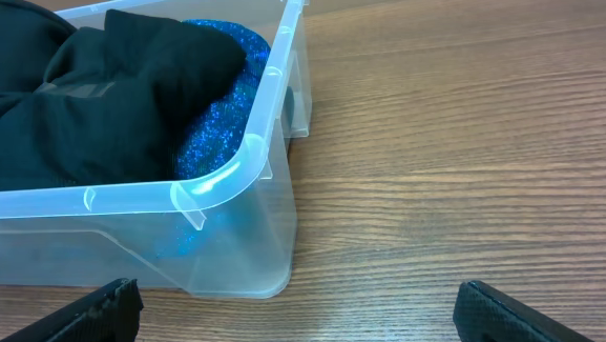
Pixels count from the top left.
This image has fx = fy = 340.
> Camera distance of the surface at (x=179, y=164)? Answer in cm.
~20.5 cm
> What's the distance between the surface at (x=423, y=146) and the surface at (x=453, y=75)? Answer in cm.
~12.2 cm
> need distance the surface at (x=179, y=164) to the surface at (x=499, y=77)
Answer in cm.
~33.9 cm
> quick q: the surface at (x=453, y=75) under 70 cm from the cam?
Yes
